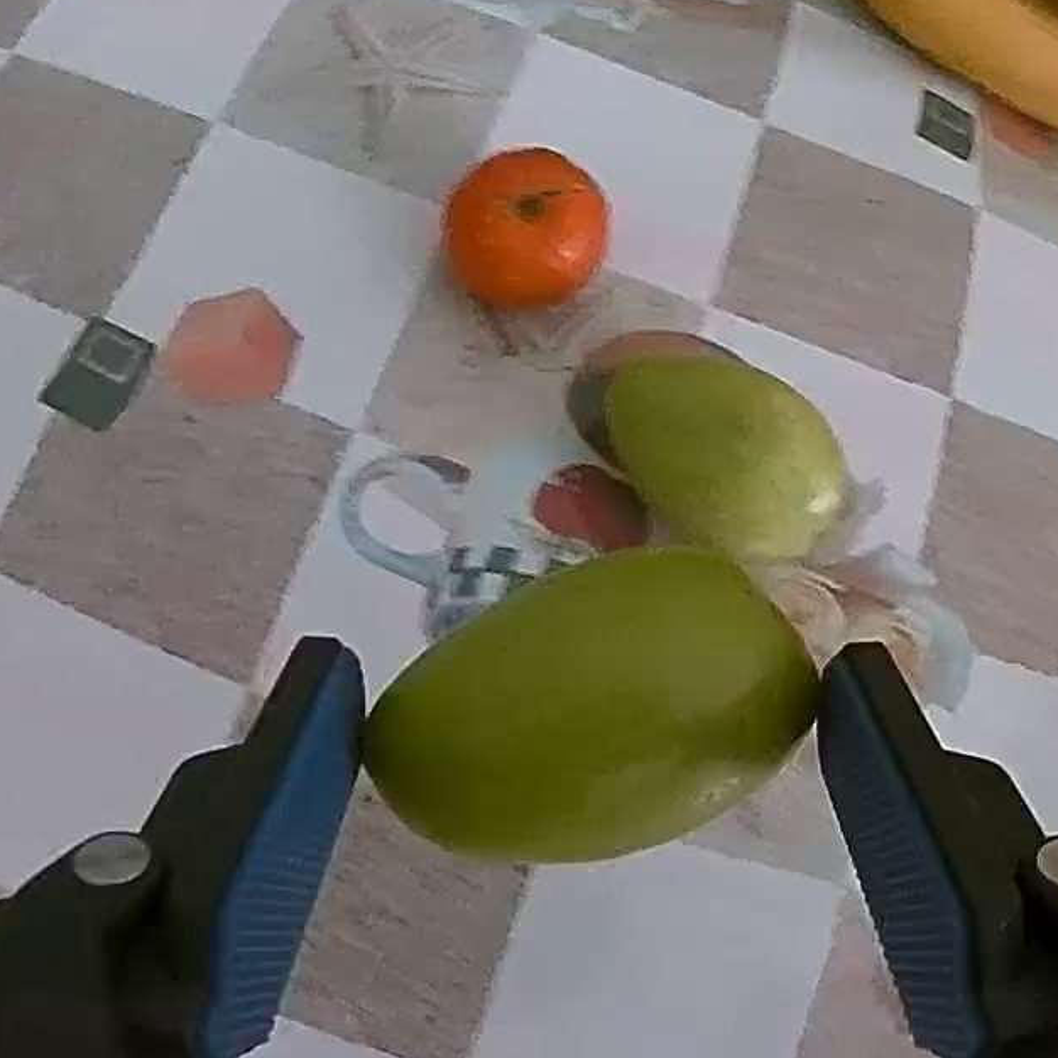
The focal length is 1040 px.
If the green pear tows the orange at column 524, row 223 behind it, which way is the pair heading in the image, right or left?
Right.
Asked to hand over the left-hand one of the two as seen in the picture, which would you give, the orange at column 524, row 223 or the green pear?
The orange.
